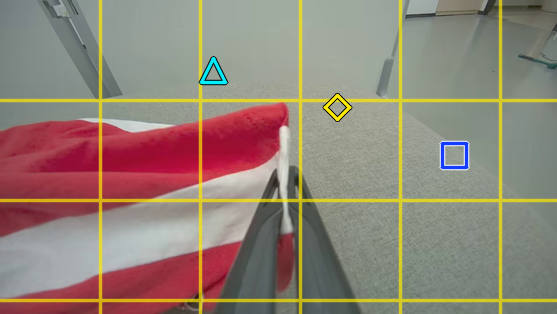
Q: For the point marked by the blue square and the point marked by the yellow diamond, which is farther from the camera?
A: Checking the point marked by the blue square against the point marked by the yellow diamond, the farther from the camera turns out to be the point marked by the yellow diamond.
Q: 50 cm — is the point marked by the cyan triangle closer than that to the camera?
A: No.
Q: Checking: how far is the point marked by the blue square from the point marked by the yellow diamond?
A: The estimated distance from the point marked by the yellow diamond to the point marked by the blue square is 14.7 cm.
